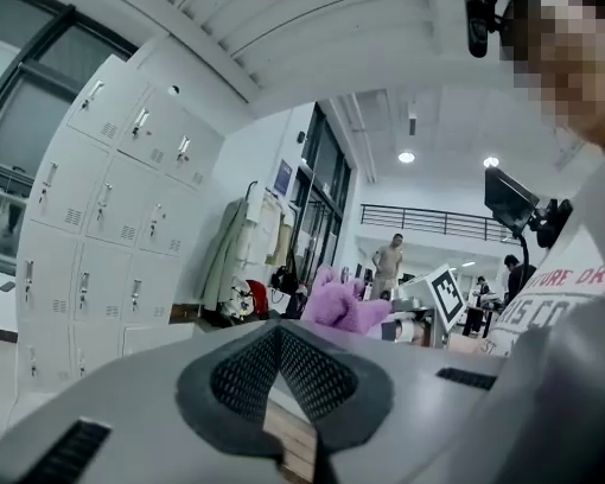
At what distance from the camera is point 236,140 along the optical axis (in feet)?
5.507

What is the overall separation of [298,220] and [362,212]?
3.762 m

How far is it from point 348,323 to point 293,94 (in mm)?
2009

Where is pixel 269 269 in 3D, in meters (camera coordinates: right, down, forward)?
(-0.464, 0.406, 2.535)

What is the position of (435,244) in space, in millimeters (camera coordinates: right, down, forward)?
(4284, 126, 5204)

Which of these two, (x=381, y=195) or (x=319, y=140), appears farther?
(x=381, y=195)

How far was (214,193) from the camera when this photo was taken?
158.3 cm

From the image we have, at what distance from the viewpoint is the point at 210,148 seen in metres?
1.020

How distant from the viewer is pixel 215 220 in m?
1.645

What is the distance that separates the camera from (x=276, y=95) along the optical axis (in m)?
1.498

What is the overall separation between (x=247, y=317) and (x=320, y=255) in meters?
3.490

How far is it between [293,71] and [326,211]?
3786 millimetres

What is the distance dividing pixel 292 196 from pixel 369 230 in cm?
384.9

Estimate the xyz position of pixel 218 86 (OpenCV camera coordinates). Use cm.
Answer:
(-79.3, -158.3, 131.5)

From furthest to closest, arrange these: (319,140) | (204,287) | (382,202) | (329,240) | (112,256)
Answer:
1. (382,202)
2. (329,240)
3. (319,140)
4. (204,287)
5. (112,256)

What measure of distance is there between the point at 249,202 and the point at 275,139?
1159 mm

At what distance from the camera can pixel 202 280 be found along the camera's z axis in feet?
4.633

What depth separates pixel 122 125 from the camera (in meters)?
0.518

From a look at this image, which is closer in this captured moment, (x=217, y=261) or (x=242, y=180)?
(x=217, y=261)

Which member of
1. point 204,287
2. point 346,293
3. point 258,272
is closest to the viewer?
point 346,293

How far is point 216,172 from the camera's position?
1.558 meters

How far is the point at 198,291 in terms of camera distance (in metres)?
1.391
